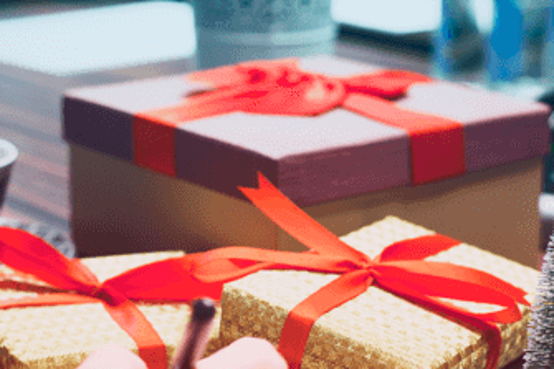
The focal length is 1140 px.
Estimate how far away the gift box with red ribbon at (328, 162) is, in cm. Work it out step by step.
Endpoints: (62, 137), (548, 150)
Physical size ≈ 35.1 cm
Apparent size = √((548 − 62)² + (150 − 137)²) = 486 px
Distance = focal length × physical size ÷ apparent size = 1140 × 35.1 ÷ 486 = 82.3 cm
